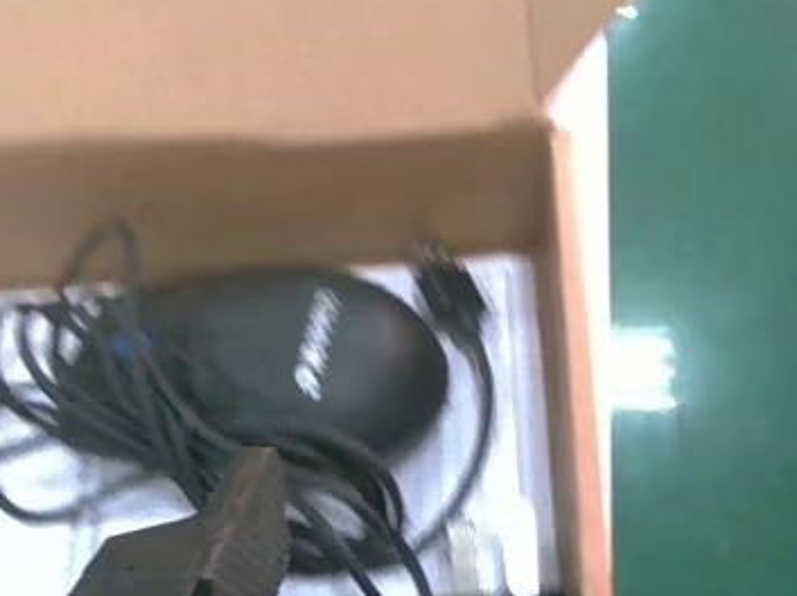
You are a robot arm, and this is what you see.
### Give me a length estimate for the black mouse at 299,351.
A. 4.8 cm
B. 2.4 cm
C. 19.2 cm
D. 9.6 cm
D

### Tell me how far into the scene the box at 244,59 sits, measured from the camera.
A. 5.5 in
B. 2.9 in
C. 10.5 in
C

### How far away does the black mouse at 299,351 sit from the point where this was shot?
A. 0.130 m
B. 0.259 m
B

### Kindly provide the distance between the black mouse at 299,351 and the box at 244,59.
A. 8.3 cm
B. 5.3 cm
A

